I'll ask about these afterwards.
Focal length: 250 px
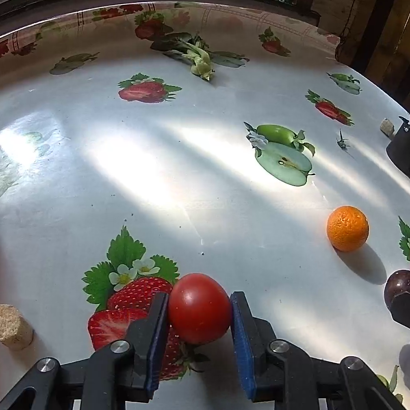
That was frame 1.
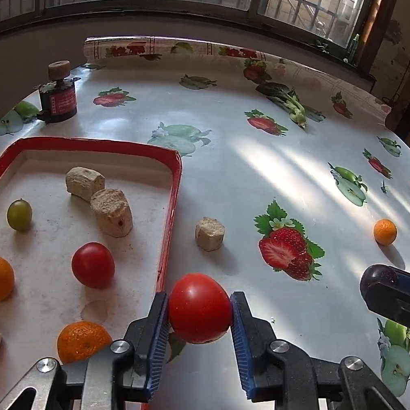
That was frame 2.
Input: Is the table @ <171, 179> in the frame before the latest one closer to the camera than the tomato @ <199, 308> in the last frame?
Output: no
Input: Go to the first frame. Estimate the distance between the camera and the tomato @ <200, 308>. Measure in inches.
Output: ~4.0 inches
